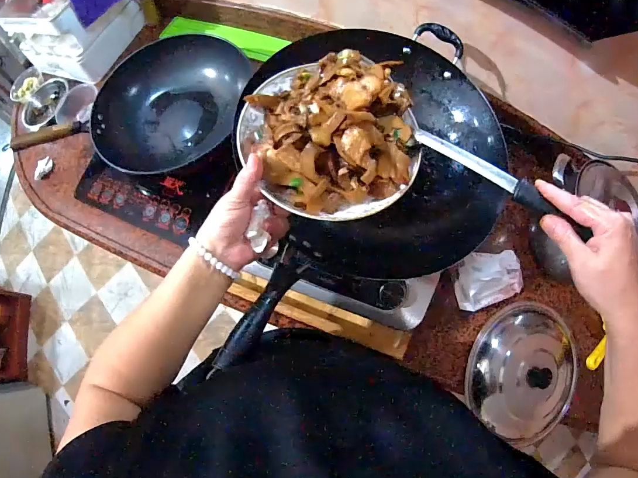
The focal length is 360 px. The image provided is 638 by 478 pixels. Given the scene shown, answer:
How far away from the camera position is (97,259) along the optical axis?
1.38m

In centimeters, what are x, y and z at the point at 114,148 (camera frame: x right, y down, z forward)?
(-42.5, -19.6, 65.0)

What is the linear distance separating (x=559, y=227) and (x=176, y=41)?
859mm

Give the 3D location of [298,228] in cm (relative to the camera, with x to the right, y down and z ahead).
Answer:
(-2.7, -1.4, 47.8)

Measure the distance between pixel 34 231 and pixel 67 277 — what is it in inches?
18.39

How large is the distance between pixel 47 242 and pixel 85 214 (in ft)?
3.49

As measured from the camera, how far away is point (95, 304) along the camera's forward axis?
129.2 centimetres

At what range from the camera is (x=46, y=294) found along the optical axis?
126.9 centimetres

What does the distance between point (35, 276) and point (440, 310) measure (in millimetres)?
1639

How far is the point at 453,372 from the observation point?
610mm

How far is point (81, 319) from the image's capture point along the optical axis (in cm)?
128.5

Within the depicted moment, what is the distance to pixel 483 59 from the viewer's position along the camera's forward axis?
60.0cm

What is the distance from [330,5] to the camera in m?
0.63

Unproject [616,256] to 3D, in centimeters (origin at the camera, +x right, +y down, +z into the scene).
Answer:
(24.0, 0.8, 21.8)

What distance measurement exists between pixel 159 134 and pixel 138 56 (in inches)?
10.48

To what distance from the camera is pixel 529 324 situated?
2.121 feet

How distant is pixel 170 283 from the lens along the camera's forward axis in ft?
1.14
